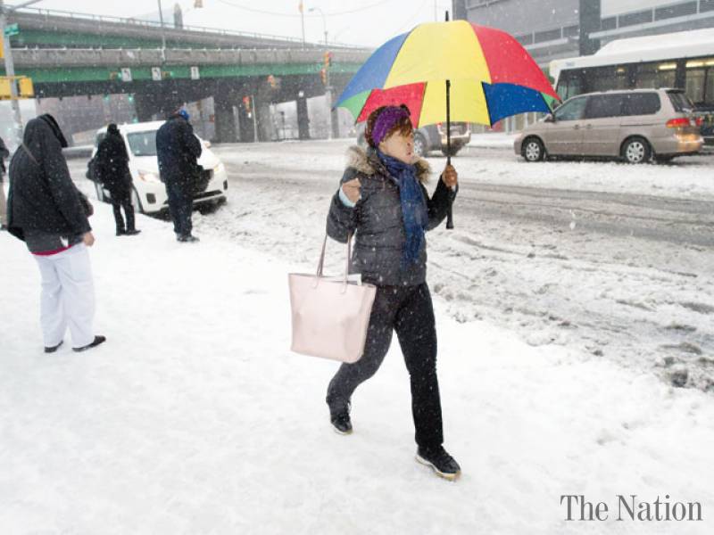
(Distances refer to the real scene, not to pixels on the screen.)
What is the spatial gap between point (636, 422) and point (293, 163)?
58.0ft

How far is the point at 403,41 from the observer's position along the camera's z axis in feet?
9.45

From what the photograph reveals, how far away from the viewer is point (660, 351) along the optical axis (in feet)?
14.1

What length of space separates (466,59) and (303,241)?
6.06 metres

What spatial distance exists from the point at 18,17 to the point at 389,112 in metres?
51.0

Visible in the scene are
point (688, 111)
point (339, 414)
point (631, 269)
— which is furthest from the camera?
point (688, 111)

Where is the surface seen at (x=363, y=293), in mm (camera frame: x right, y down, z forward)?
(32, 125, 2586)

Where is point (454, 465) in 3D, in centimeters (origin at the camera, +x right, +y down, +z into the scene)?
(50, 102, 279)

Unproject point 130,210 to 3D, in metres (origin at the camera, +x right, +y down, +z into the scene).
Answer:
(-3.75, -0.94, 9.02)

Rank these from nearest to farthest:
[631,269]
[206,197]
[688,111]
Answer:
[631,269] → [206,197] → [688,111]

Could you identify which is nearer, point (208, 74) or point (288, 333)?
point (288, 333)

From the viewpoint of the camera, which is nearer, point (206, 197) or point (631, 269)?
point (631, 269)

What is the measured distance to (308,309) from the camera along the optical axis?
2711mm

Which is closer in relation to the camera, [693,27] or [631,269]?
[631,269]

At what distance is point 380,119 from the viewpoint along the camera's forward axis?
257cm

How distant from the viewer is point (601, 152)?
14.7 m

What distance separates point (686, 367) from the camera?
396 cm

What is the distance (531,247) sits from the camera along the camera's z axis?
7.46 m

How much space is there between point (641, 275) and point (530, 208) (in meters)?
3.97

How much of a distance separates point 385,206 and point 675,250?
5.84m

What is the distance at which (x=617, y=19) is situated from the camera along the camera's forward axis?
134ft

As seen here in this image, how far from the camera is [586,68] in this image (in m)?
18.7

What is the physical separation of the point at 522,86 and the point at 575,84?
1818cm
